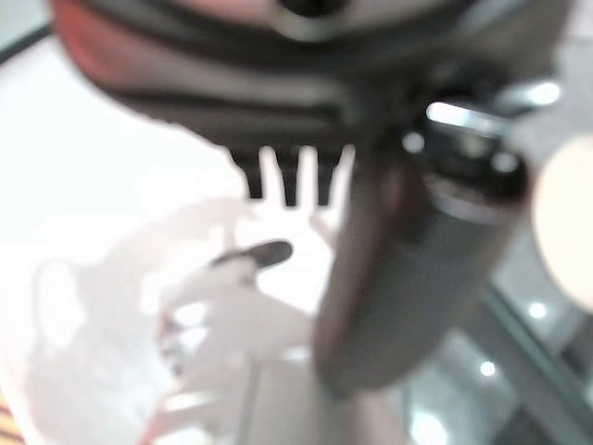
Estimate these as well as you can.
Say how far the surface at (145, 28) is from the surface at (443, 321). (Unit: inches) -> 2.9 in.
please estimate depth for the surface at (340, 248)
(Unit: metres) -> 0.067 m.
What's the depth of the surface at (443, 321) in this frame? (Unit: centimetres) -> 6.0 cm.
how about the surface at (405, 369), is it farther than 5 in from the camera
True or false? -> False.
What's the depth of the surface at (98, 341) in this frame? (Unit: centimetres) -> 22.2 cm.
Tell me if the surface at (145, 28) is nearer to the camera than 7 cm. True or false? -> True.
